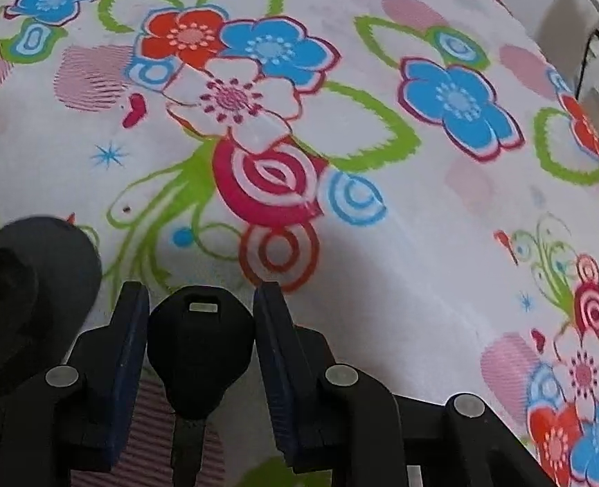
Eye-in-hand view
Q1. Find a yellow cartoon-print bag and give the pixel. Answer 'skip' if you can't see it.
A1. skip

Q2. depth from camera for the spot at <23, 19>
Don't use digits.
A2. Two hundred eighteen millimetres

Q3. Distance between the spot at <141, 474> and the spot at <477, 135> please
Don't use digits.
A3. Two hundred fourteen millimetres

